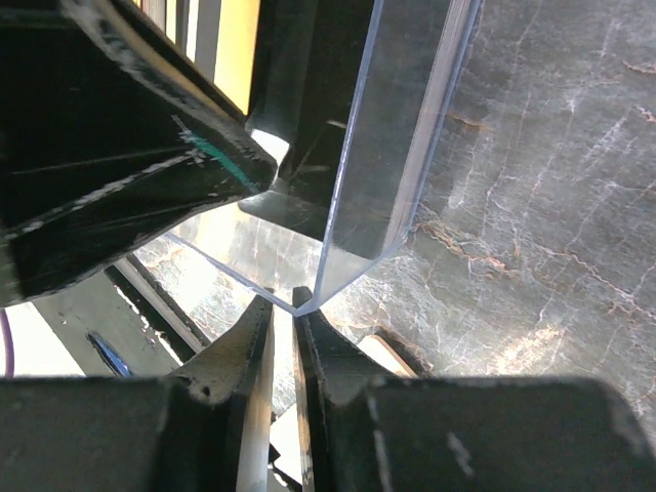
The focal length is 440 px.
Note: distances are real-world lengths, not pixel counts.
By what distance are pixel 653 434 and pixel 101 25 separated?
0.174m

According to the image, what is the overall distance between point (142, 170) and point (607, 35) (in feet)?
0.394

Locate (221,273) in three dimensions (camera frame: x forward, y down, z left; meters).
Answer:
(0.225, 0.014, 0.055)

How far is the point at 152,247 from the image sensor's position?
25.2 cm

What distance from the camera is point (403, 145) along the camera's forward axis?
0.147 meters

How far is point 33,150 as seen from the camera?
78 millimetres

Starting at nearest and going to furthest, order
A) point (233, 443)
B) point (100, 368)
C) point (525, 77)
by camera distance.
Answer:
1. point (233, 443)
2. point (525, 77)
3. point (100, 368)

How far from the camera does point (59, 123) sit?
0.256 feet

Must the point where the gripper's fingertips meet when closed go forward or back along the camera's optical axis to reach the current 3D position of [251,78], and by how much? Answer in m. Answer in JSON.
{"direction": "forward", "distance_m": 0.023}

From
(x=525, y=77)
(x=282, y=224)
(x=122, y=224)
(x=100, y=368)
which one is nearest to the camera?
(x=122, y=224)

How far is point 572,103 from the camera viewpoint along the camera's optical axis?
0.126 meters

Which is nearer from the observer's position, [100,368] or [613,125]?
[613,125]

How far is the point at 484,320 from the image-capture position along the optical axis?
15.7cm

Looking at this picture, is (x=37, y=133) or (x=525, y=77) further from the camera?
(x=525, y=77)

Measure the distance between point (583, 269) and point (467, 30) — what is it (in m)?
0.078

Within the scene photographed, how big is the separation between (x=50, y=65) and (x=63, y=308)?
1.047 ft

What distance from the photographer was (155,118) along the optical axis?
9.2cm

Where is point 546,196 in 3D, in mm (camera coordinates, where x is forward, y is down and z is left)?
(136, -15, -64)

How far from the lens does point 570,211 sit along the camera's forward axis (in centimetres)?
13.4

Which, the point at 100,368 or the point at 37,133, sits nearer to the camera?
the point at 37,133

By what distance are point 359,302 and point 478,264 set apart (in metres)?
0.051

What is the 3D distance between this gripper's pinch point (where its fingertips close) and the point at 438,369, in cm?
6.8

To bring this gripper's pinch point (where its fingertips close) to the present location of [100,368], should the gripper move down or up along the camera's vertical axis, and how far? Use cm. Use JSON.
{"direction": "down", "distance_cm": 7.7}

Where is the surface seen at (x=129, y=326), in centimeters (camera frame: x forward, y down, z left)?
(29.0, 5.5, 13.5)

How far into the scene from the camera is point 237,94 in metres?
0.179

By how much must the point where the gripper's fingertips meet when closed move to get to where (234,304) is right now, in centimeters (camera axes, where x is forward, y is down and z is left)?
(7.8, 1.3, 3.4)
